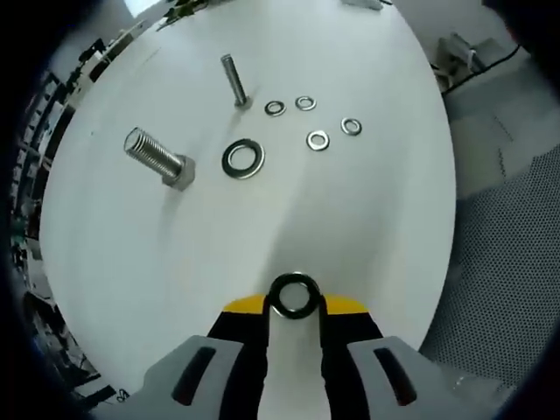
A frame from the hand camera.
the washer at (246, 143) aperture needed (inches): 1.4
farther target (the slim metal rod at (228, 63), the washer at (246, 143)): washer
